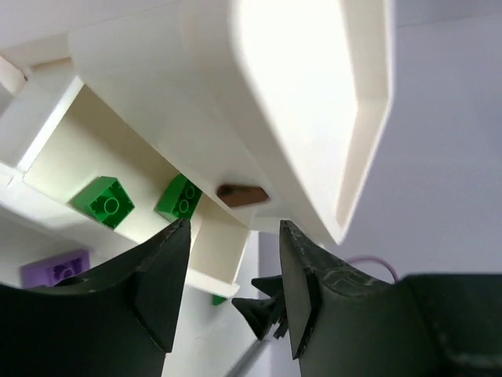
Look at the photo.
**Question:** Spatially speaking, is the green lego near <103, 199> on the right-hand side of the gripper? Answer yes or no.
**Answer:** no

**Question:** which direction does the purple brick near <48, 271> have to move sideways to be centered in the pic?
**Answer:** right

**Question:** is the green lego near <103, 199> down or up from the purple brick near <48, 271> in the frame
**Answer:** up

